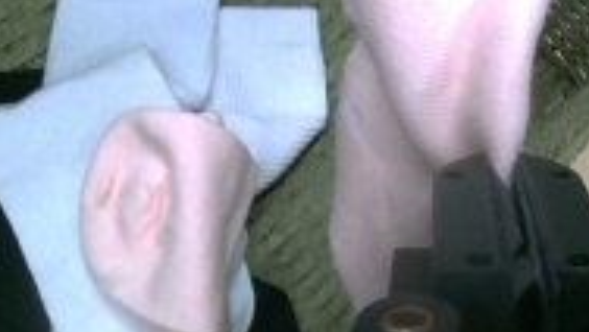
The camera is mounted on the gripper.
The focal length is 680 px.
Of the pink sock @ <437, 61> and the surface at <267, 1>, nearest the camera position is the pink sock @ <437, 61>.
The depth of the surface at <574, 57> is 14 inches.
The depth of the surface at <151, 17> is 13 inches.
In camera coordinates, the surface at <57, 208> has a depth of 12 inches.
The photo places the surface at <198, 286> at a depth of 10 inches.
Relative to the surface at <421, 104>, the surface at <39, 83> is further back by 8 inches.
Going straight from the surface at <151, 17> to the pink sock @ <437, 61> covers 9 inches.
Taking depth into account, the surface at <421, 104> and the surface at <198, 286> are 7 inches apart.
